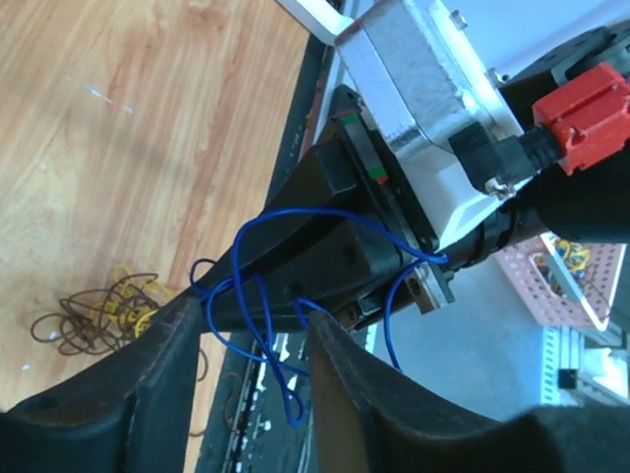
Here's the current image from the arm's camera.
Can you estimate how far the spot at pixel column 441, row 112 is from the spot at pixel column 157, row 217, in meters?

0.314

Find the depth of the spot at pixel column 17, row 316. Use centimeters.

31.6

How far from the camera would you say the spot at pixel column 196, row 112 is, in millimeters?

445

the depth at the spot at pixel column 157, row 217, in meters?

0.400

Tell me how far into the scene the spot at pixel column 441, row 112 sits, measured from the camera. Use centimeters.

12.9

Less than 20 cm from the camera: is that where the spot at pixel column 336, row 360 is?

yes

